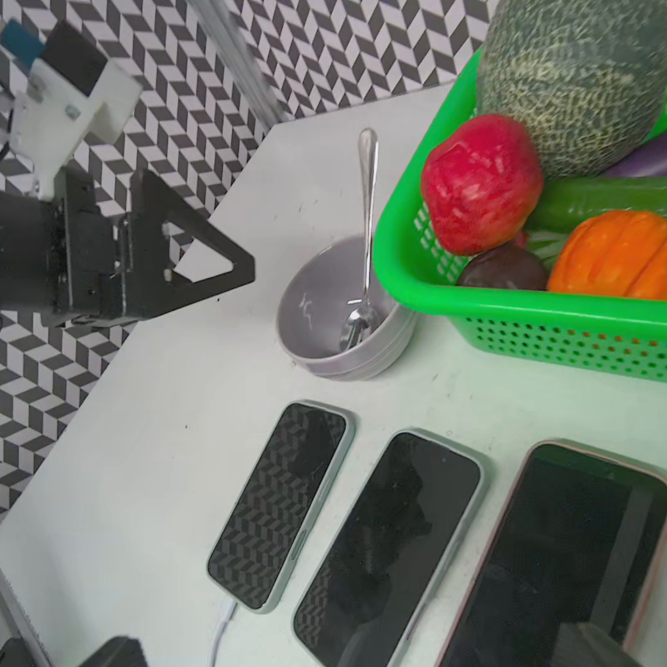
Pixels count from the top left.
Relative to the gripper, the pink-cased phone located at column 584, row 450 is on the right.
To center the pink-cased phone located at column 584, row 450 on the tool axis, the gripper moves 15.0cm to the right and 4.4cm down.
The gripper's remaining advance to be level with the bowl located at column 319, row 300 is 32.0cm.
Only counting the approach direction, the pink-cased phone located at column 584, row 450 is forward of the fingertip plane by 14.0cm.
